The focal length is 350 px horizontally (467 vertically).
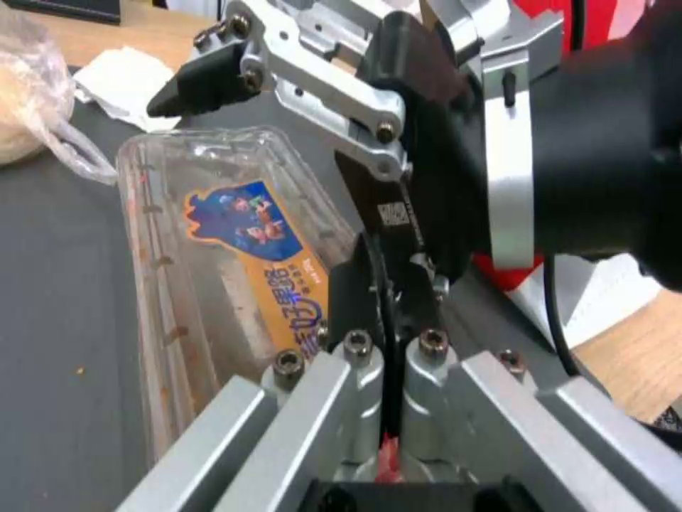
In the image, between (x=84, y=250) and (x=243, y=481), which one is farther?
(x=84, y=250)

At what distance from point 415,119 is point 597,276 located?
0.175 meters

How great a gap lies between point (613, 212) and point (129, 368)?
17.8cm

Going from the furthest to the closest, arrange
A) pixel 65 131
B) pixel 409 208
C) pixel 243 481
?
pixel 65 131
pixel 409 208
pixel 243 481

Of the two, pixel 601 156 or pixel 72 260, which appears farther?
pixel 72 260

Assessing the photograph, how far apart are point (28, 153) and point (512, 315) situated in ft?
1.064

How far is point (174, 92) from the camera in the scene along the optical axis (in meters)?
0.126

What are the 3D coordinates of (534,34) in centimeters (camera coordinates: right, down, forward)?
(5.5, -4.6, 9.6)

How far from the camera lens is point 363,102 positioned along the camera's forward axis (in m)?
0.096

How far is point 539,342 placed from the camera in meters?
0.238

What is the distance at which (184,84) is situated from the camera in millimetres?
120

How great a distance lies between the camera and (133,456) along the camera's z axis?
12.6cm

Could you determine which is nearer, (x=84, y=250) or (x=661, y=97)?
(x=661, y=97)

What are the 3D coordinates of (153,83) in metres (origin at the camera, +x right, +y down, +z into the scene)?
(-0.148, -0.103, 0.275)

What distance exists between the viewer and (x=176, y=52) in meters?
0.434

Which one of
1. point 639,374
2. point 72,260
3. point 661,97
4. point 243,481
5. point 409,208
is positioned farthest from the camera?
point 639,374

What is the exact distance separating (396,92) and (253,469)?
7.9 centimetres

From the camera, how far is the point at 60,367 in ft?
0.457

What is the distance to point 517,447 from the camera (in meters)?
0.066

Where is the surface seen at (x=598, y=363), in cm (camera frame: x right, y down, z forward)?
(18.5, 5.8, 24.3)

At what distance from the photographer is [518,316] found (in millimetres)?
251

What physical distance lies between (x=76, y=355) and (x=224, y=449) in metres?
0.115

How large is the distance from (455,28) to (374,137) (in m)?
0.052
